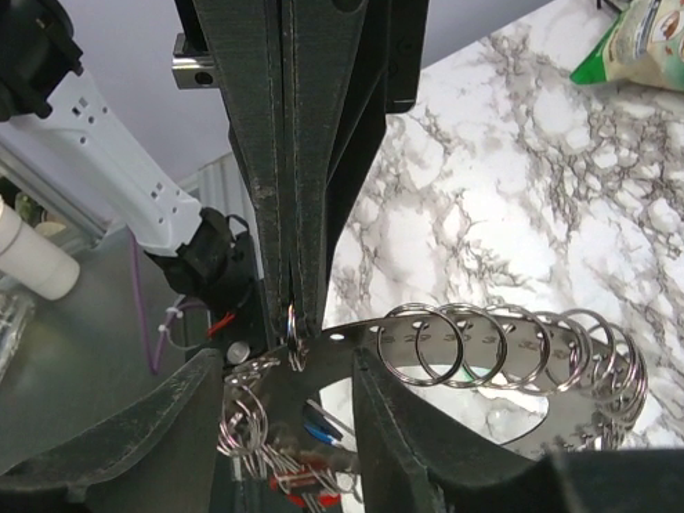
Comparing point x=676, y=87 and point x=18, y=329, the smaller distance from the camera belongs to point x=676, y=87.
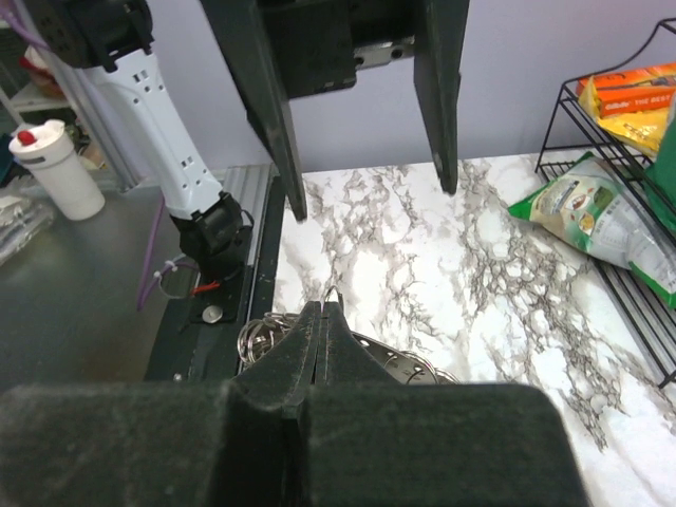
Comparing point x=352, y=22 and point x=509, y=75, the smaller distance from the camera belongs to point x=352, y=22.
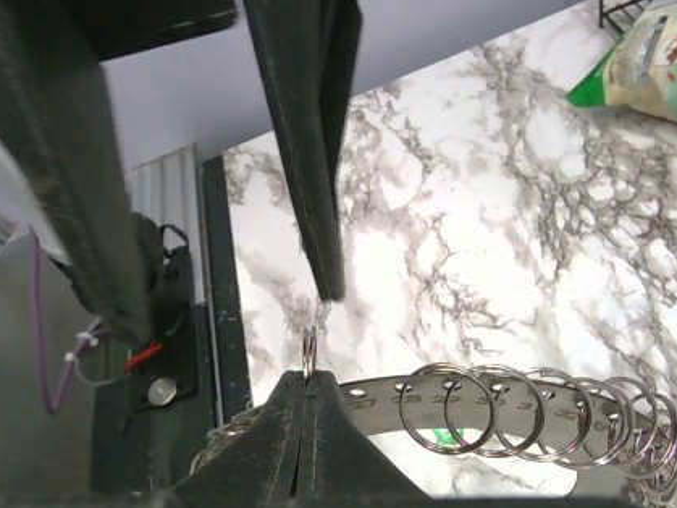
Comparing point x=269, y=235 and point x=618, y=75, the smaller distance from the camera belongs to point x=618, y=75.
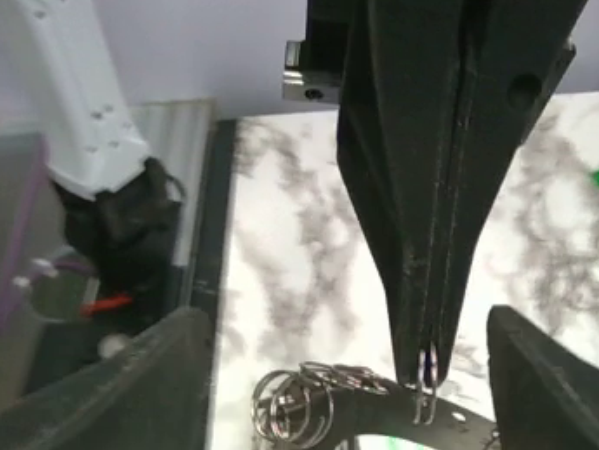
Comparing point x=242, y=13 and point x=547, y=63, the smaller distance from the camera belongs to point x=547, y=63.
